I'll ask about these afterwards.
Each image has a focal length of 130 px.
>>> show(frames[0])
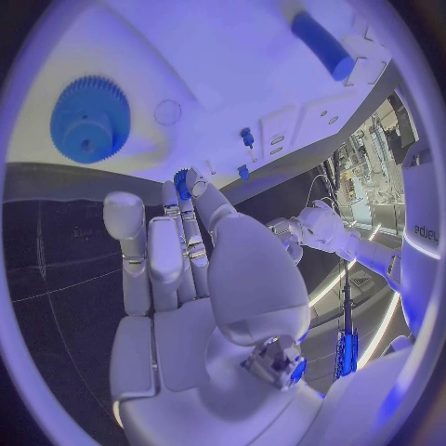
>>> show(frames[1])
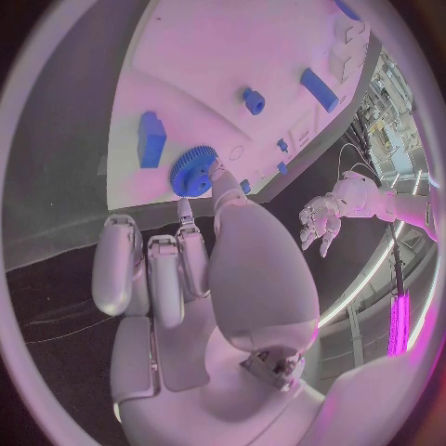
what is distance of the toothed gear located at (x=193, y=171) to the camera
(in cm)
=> From the lens, the toothed gear located at (x=193, y=171) is about 11.8cm away.
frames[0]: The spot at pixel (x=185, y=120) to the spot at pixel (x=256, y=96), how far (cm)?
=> In the real scene, the spot at pixel (x=185, y=120) and the spot at pixel (x=256, y=96) are separated by 7.3cm, point to point.
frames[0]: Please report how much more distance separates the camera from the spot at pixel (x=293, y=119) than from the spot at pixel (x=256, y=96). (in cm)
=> Measured from the camera, the spot at pixel (x=293, y=119) sits behind the spot at pixel (x=256, y=96) by 4.2cm.
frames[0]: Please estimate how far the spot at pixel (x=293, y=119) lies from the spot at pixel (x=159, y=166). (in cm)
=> distance from the spot at pixel (x=293, y=119) to the spot at pixel (x=159, y=166) is roughly 19.5cm
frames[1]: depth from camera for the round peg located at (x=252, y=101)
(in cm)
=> The depth at the round peg located at (x=252, y=101) is 7.0cm.
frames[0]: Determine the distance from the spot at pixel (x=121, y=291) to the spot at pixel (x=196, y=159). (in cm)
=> From the spot at pixel (x=121, y=291) to the spot at pixel (x=196, y=159) it is 70.3cm.
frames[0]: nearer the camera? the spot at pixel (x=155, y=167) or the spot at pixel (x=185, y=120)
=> Of the spot at pixel (x=155, y=167) and the spot at pixel (x=185, y=120), the one in front from the camera's view is the spot at pixel (x=185, y=120).
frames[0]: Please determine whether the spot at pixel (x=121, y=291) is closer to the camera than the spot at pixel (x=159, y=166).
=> No.
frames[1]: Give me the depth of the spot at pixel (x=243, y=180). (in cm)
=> The spot at pixel (x=243, y=180) is at a depth of 25.0cm.
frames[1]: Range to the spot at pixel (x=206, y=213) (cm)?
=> Looking through the camera, the spot at pixel (x=206, y=213) is about 29.7cm away.
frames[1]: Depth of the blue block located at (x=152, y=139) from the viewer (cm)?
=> The range from the camera to the blue block located at (x=152, y=139) is 5.7cm.
